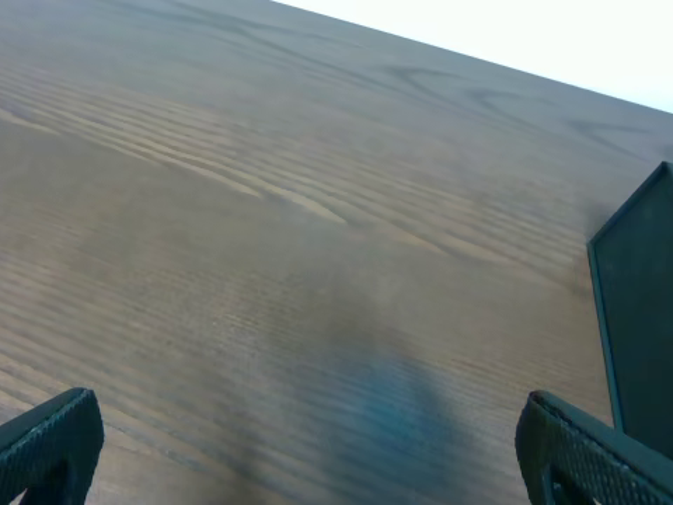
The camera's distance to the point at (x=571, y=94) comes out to 0.535 m.
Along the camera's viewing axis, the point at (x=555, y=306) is 0.307 m out.
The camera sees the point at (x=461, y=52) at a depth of 0.566 m.
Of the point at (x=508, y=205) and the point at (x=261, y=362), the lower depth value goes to the point at (x=261, y=362).
